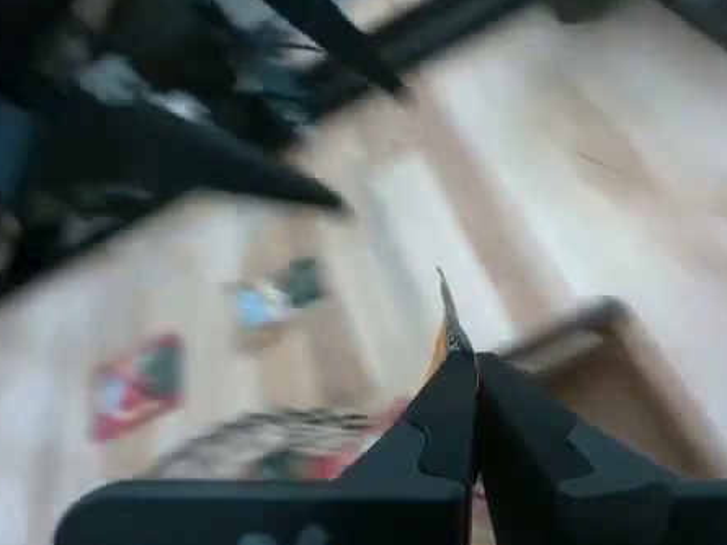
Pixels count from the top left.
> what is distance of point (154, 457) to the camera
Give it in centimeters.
38.2 centimeters.
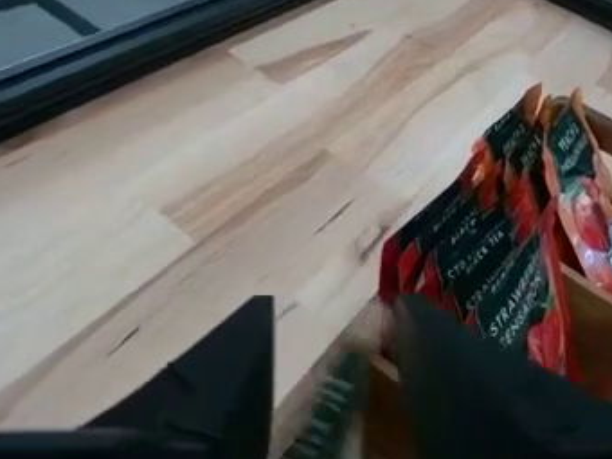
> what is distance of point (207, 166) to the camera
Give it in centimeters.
25.7 centimeters.
